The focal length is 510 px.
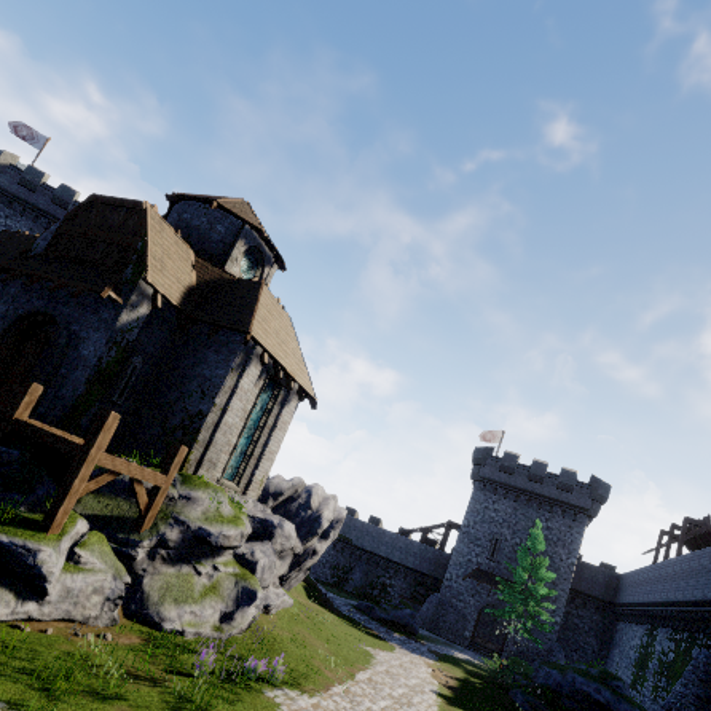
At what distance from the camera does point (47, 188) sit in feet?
147

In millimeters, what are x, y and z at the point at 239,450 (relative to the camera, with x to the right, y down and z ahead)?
(-4916, 4129, 21408)

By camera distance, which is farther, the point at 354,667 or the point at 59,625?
the point at 354,667

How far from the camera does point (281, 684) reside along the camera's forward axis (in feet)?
43.2

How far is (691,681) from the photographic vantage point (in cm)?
1917

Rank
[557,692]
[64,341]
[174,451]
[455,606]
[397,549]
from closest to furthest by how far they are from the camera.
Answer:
[174,451], [64,341], [557,692], [455,606], [397,549]

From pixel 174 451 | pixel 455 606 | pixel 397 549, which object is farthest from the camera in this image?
pixel 397 549

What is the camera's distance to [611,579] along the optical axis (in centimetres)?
4163

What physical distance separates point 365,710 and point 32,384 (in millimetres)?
13232

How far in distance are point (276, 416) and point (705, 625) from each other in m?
21.1

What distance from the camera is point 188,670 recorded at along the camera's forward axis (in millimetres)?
11634

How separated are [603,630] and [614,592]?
11.0ft

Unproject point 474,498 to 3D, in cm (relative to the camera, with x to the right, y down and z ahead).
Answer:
(1092, 1330, 4564)

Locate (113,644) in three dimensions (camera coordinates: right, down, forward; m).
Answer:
(-5.73, 6.89, 11.45)

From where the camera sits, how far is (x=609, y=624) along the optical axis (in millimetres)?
40500

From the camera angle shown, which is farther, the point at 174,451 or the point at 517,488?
the point at 517,488

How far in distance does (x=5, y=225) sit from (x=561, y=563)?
53941 millimetres

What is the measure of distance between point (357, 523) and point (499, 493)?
48.5 ft

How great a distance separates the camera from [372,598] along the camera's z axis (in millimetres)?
47443

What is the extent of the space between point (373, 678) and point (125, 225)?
19.5 metres

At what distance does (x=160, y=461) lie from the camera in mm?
18521

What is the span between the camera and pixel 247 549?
58.0 ft

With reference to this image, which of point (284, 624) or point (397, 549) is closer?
point (284, 624)
